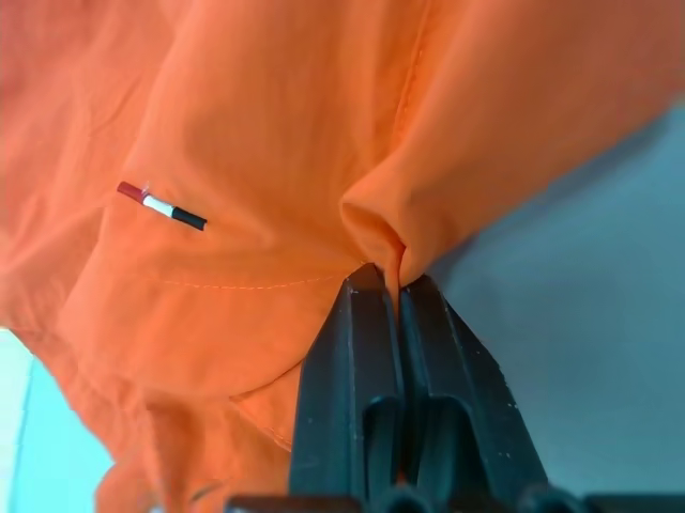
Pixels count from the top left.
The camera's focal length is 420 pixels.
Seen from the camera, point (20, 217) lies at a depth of 20.1 cm.
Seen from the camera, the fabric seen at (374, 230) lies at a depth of 7.9 cm.
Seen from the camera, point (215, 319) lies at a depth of 11.9 cm.
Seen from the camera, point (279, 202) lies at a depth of 10.1 cm.
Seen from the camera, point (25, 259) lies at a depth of 18.9 cm.
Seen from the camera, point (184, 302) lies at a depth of 12.3 cm.
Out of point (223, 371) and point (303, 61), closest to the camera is point (303, 61).
